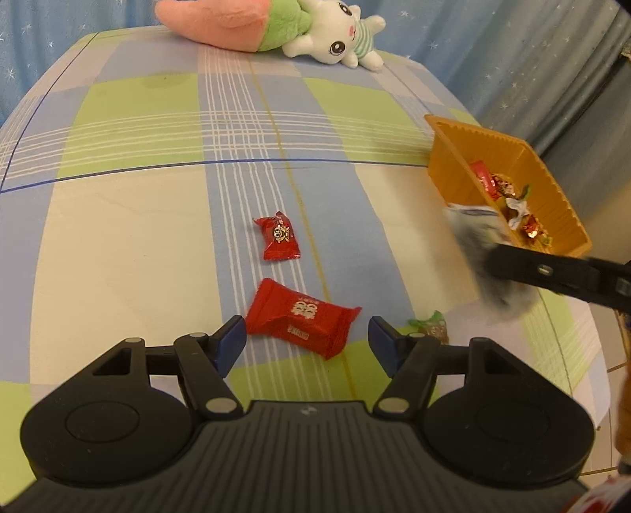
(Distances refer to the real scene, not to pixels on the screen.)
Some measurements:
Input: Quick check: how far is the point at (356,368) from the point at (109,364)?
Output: Estimated: 6.3 in.
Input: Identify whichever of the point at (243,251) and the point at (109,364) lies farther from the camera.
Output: The point at (243,251), it's more distant.
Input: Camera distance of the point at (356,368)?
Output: About 7.5 in.
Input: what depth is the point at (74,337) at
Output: Somewhere near 5.6 in.
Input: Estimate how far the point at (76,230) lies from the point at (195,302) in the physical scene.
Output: I'd say 4.6 in.
